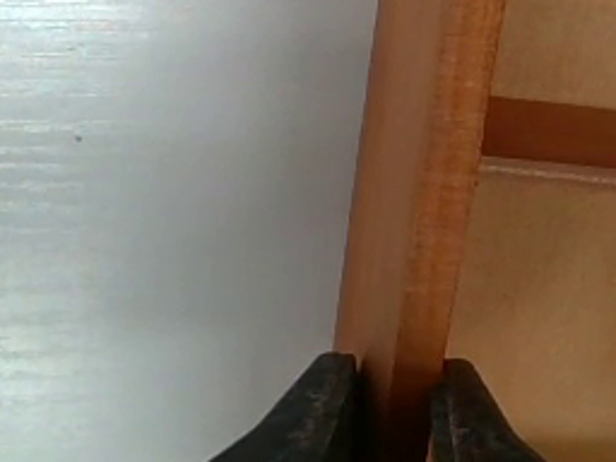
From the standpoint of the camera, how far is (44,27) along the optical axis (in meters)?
0.151

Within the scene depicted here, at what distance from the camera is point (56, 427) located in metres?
0.173

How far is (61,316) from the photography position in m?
0.167

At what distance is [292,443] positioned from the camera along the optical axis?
0.103m

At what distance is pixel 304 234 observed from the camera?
0.545 feet

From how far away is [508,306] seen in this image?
0.171 metres

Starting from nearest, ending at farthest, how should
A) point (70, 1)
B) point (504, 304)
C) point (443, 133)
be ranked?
1. point (443, 133)
2. point (70, 1)
3. point (504, 304)

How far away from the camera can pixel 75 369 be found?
0.170 meters

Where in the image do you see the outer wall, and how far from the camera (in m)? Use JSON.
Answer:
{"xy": [451, 39], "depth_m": 0.108}

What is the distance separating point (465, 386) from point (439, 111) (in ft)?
0.120

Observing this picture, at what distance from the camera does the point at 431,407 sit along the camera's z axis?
0.117 metres

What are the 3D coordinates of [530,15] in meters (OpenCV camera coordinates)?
(0.037, -0.036, 0.154)

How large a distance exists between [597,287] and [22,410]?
10.6 centimetres

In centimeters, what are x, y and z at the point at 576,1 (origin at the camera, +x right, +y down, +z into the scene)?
(4.5, -3.8, 15.4)

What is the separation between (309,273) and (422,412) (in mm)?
51

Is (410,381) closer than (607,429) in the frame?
Yes

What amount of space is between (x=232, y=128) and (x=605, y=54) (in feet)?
0.211

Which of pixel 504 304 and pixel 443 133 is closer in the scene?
pixel 443 133
